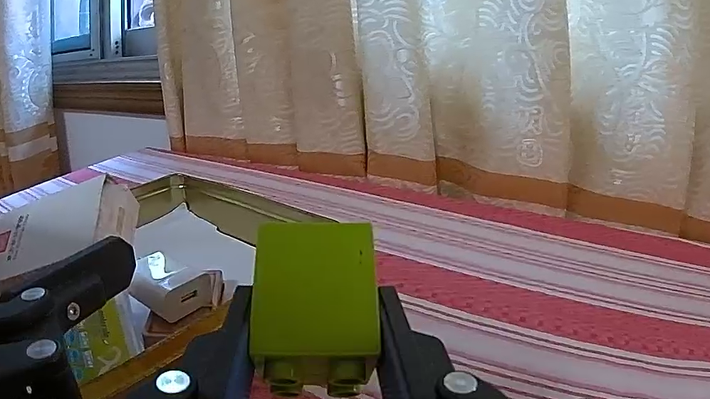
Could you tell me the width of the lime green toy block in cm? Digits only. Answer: 3.1
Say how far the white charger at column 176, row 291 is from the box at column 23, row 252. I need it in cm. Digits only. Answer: 10.7
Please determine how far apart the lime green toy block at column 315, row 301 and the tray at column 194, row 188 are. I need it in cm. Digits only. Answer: 31.4
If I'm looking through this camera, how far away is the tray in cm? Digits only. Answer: 39.7
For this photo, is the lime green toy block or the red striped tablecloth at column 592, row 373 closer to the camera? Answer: lime green toy block
